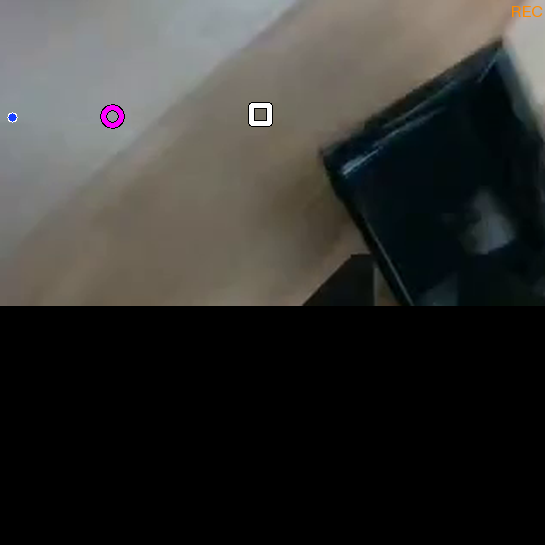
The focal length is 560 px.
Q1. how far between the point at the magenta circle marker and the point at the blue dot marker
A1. Around 1.5 cm.

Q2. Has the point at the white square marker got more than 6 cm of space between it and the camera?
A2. Yes

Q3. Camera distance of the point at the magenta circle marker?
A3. That's 10.4 cm.

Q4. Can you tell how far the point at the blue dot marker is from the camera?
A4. Somewhere near 9.8 cm.

